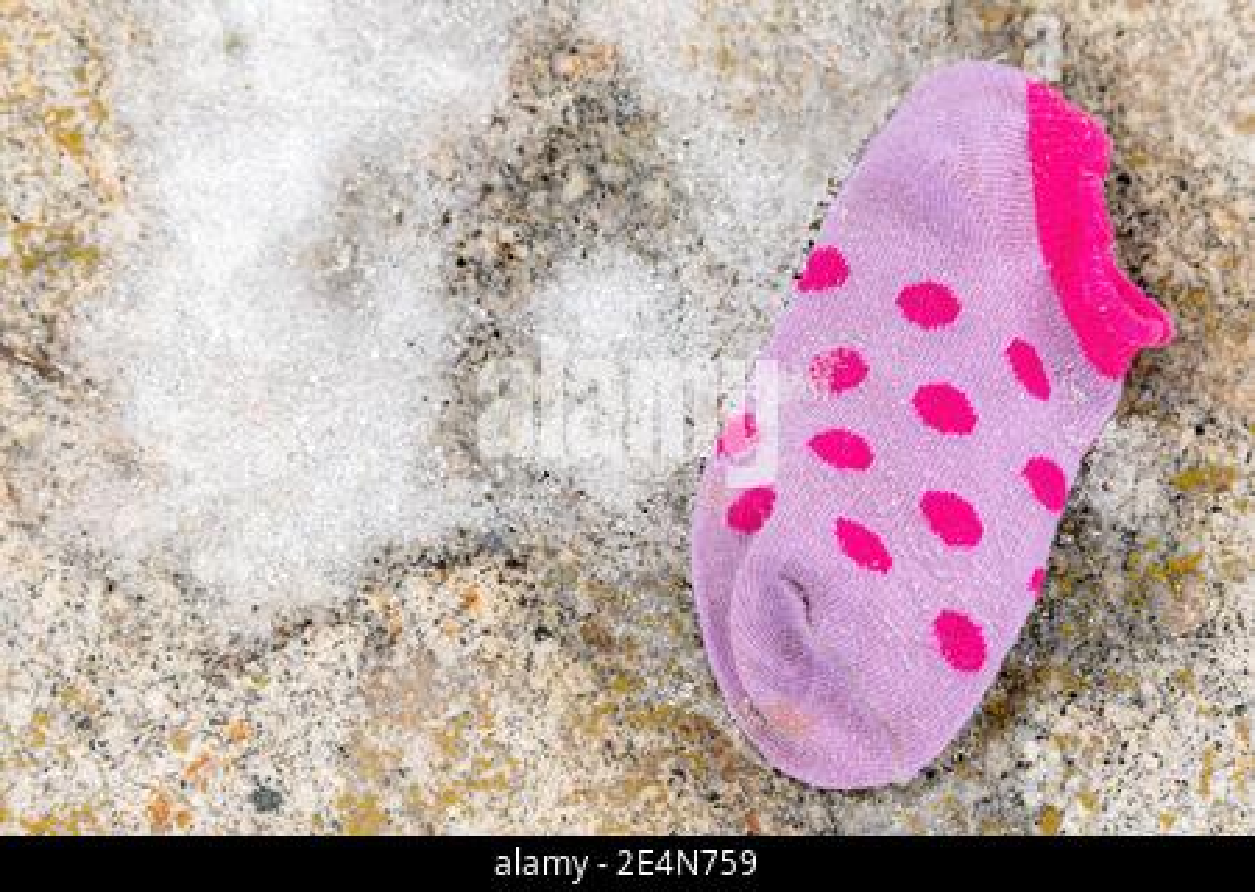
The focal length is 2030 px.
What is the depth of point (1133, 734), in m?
0.43
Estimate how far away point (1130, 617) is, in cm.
43.6
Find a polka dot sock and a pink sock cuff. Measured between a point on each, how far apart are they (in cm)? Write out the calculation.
Polka dot sock: at (916, 433), depth ~ 43.5 cm
Pink sock cuff: at (1086, 235), depth ~ 43.1 cm
Gap in the image plane ~ 5.5 cm
Depth gap = 43.5 - 43.1 = 0.4 cm
Total distance = sqrt(gap in the image plane**2 + depth gap**2) = sqrt(5.5**2 + 0.4**2) = 5.5 cm
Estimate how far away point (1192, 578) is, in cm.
43.6
